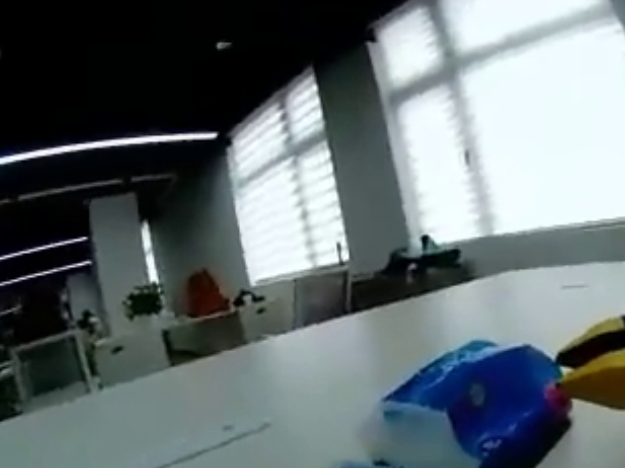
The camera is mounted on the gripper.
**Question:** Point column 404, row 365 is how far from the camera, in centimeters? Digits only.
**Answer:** 54.6

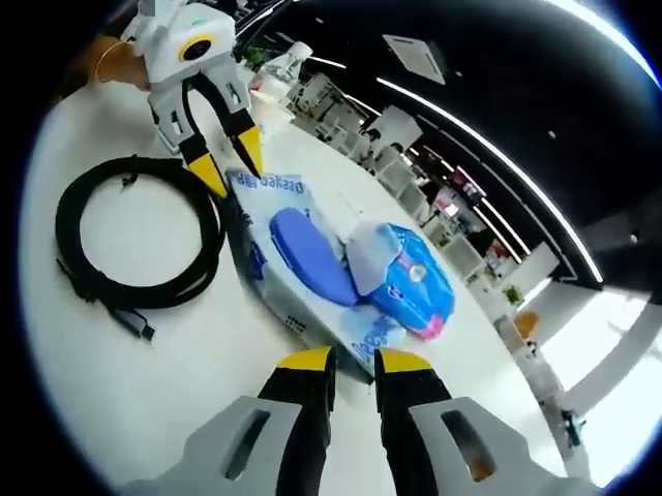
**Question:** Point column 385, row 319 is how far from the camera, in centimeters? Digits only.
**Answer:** 18.9

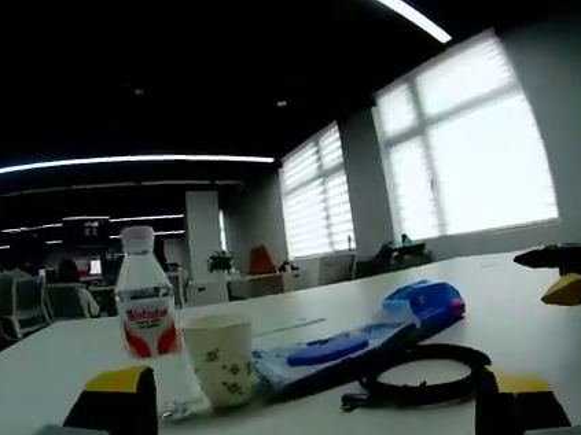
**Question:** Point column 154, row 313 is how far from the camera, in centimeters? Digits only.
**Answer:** 22.1

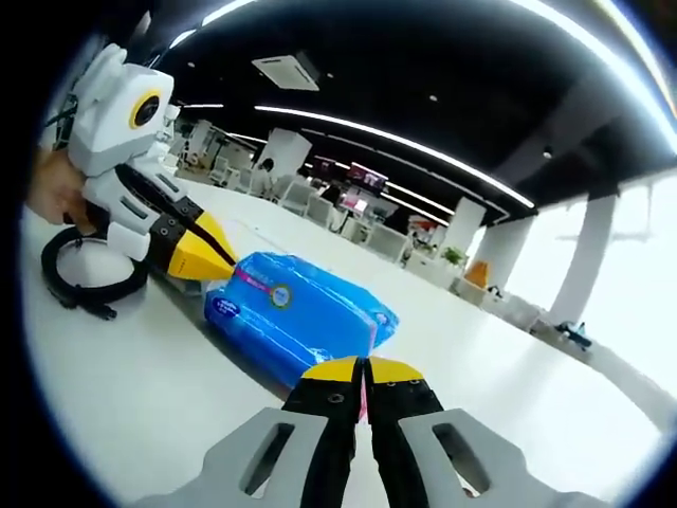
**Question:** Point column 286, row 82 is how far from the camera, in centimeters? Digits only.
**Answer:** 253.3

